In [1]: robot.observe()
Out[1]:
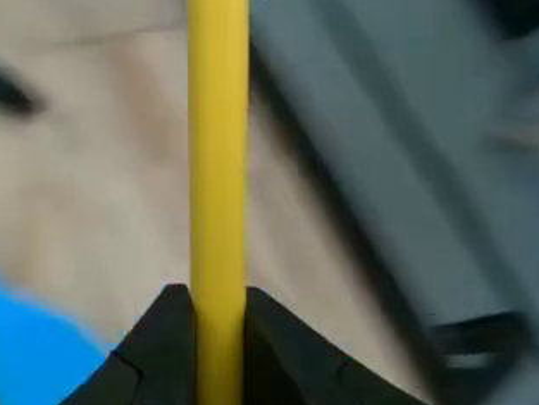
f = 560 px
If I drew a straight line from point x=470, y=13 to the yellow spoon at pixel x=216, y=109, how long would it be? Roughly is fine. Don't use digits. Two hundred seventy centimetres.
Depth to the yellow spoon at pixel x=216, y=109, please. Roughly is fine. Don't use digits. Nine centimetres.
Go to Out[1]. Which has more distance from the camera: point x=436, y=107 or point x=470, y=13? Point x=470, y=13.
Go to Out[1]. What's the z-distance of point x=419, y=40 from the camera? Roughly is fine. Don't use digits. Two hundred twenty-eight centimetres.
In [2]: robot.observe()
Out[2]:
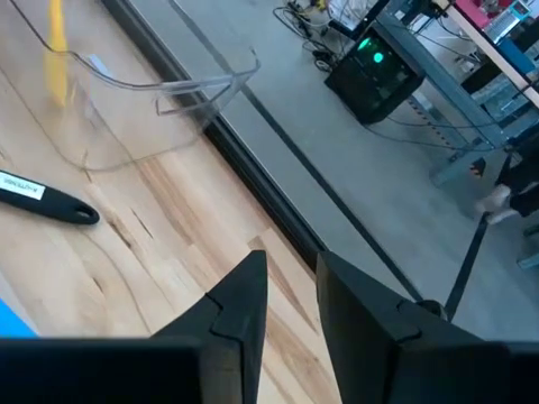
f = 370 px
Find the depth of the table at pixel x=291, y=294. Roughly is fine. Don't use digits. Thirty-four centimetres.
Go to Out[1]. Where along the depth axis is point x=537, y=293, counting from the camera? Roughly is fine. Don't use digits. Two hundred six centimetres.
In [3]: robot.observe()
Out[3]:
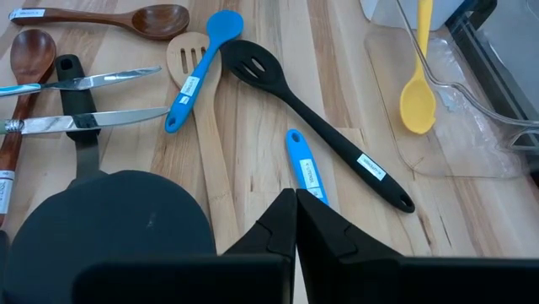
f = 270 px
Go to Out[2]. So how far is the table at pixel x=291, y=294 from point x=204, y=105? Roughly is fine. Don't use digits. Nineteen centimetres.
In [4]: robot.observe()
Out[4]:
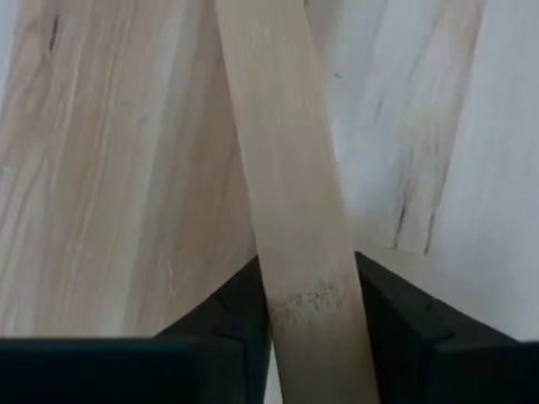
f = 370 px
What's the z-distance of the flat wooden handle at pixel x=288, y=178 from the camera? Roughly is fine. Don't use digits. Eight centimetres.
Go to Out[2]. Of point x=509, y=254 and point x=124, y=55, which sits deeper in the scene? Point x=509, y=254.
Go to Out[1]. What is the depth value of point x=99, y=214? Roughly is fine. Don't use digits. Thirty-one centimetres.
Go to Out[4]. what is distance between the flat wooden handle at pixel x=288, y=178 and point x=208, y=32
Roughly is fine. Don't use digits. Five centimetres.
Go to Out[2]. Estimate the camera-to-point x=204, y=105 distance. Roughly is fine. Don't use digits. Thirty-two centimetres.
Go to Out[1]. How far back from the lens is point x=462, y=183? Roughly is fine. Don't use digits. Two hundred seven centimetres.
